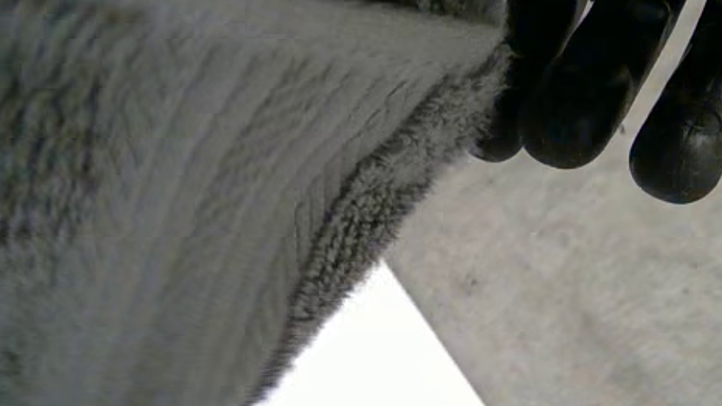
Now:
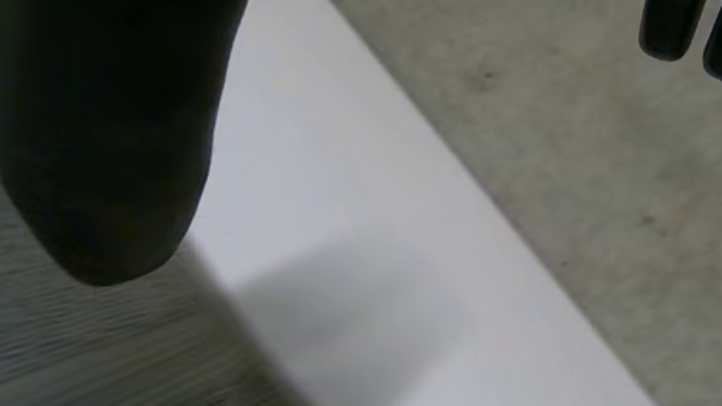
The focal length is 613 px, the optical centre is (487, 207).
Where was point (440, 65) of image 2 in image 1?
[435, 270]
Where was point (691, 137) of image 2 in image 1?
[637, 348]
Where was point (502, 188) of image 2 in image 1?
[482, 376]
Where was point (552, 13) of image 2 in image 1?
[525, 238]
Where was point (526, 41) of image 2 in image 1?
[504, 258]
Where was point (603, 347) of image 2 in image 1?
out of view
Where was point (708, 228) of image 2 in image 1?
out of view
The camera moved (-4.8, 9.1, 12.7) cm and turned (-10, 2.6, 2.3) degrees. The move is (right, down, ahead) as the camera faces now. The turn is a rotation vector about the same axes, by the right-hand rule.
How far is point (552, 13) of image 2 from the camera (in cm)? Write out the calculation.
Same point in image 1: (525, 238)
Lens distortion: small
Without the rotation = (525, 238) rotated by (10, -2.6, -2.3) degrees = (496, 130)
Shift in y = 130 - 13 = 117 px
Pixels from centre = 130 - 207 = -77 px
Depth = (focal length × move down - pixels from centre × move ahead) / shift = (613 × 9.1 - (-77) × 12.7) / 117 = (5578.3 - (-977.9)) / 117 = 6556.2 / 117 = 56.0 cm
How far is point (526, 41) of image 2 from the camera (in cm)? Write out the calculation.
Same point in image 1: (504, 258)
Lens distortion: small
Without the rotation = (504, 258) rotated by (10, -2.6, -2.3) degrees = (476, 151)
Shift in y = 151 - 41 = 110 px
Pixels from centre = 151 - 207 = -56 px
Depth = (focal length × move down - pixels from centre × move ahead) / shift = (613 × 9.1 - (-56) × 12.7) / 110 = (5578.3 - (-711.2)) / 110 = 6289.5 / 110 = 57.2 cm
